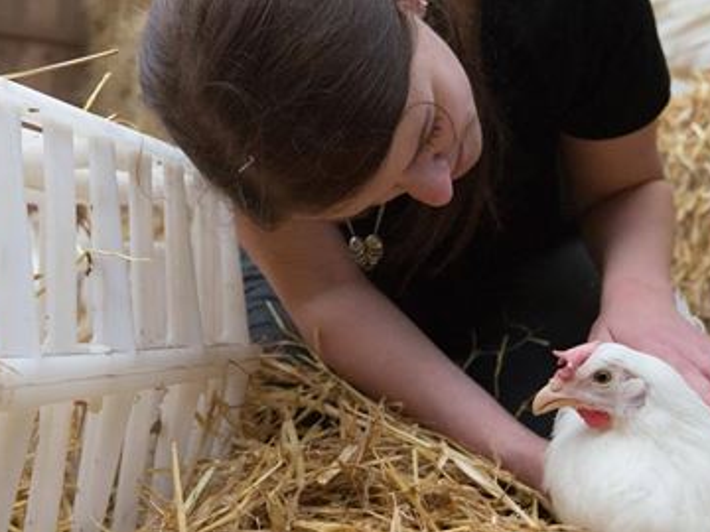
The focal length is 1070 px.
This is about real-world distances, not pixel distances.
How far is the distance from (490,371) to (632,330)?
0.27 m

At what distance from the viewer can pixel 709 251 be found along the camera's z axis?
1909 mm

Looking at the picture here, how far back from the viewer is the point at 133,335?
0.95 meters

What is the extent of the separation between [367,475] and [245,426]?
0.20 m

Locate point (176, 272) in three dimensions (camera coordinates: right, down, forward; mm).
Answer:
(-181, 7, 1073)

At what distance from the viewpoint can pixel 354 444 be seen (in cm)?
108

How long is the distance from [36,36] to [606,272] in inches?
141

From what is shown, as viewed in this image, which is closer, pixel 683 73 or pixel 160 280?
pixel 160 280

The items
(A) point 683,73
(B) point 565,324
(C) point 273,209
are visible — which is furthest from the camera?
(A) point 683,73

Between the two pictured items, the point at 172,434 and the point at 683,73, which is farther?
the point at 683,73

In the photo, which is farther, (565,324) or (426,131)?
(565,324)

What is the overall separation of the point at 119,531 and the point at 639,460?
1.53ft

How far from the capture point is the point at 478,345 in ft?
4.71

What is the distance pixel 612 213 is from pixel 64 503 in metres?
0.78

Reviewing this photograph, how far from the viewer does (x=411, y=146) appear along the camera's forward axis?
2.91ft

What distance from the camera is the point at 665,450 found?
37.6 inches

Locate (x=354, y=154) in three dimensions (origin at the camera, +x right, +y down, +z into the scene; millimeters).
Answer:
(-1, -90, 860)

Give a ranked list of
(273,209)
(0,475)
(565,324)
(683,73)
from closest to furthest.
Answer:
1. (0,475)
2. (273,209)
3. (565,324)
4. (683,73)

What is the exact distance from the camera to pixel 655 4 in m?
2.63

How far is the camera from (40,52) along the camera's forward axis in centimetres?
434

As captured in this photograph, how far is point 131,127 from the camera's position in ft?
3.60

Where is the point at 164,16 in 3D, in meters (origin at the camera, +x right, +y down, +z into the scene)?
(-0.16, -0.21, 0.87)

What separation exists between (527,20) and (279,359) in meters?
0.49
